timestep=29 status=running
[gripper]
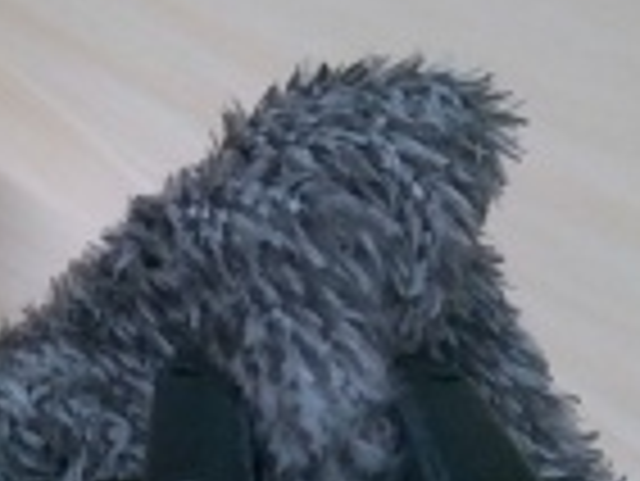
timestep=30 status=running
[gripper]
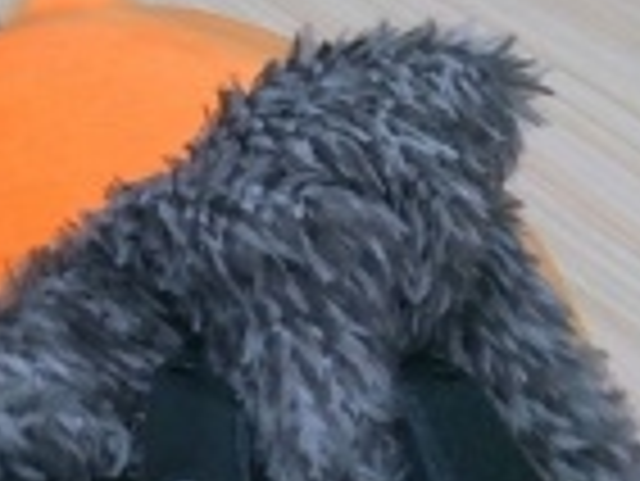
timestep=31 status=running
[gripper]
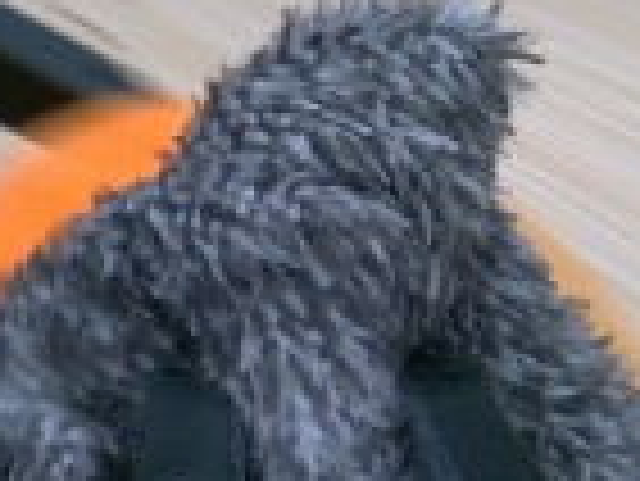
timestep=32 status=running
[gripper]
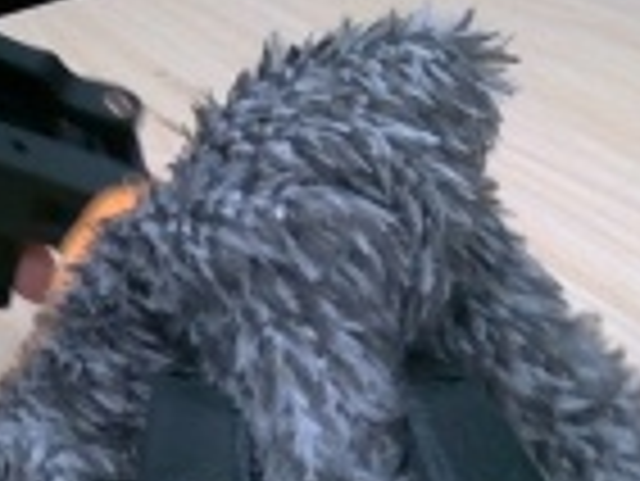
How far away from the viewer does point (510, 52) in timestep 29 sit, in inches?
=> Seen from the camera, point (510, 52) in timestep 29 lies at a depth of 11.6 in.
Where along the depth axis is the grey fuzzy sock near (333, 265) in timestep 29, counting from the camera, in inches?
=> The depth of the grey fuzzy sock near (333, 265) in timestep 29 is 3.7 in.
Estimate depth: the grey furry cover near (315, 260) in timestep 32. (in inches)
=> From the lens, the grey furry cover near (315, 260) in timestep 32 is about 3.5 in away.
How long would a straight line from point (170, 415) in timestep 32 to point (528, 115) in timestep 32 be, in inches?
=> The 3D distance between point (170, 415) in timestep 32 and point (528, 115) in timestep 32 comes to 15.5 in.
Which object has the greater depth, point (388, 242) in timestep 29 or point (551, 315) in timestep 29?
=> Of point (388, 242) in timestep 29 and point (551, 315) in timestep 29, the one sitting further away is point (551, 315) in timestep 29.
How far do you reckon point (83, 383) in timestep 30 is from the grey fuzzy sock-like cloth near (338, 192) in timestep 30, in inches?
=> distance from point (83, 383) in timestep 30 to the grey fuzzy sock-like cloth near (338, 192) in timestep 30 is roughly 1.2 in
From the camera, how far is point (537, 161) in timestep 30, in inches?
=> The depth of point (537, 161) in timestep 30 is 11.8 in.
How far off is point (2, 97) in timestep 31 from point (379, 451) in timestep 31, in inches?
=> Point (379, 451) in timestep 31 and point (2, 97) in timestep 31 are 4.3 in apart.
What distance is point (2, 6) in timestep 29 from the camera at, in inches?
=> The z-distance from the camera to point (2, 6) in timestep 29 is 11.2 in.
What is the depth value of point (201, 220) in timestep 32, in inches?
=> Seen from the camera, point (201, 220) in timestep 32 lies at a depth of 3.6 in.
